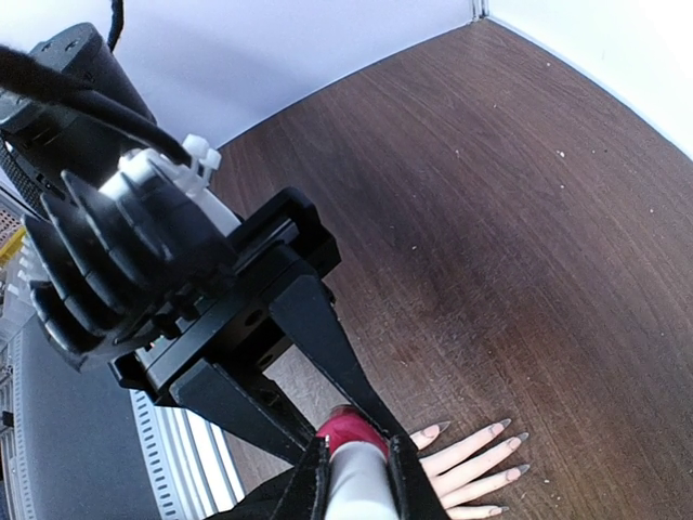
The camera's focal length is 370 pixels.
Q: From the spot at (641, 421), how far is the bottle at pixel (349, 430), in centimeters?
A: 33.4 centimeters.
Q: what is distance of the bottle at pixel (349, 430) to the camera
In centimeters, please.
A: 10.2 centimeters.
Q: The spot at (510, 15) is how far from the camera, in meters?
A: 0.576 meters.
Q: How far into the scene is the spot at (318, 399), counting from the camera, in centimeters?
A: 35.5 centimeters.
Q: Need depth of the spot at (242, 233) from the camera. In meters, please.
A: 0.131 meters.
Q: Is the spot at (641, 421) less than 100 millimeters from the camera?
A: No.
